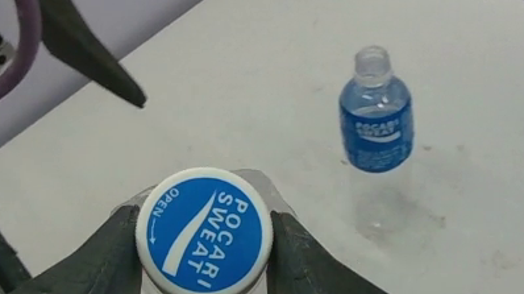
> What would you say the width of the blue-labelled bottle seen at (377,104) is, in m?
0.059 metres
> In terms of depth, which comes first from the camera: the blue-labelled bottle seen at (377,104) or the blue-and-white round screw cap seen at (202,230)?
the blue-and-white round screw cap
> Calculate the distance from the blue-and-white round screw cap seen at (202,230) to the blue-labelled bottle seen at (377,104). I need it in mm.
382 millimetres
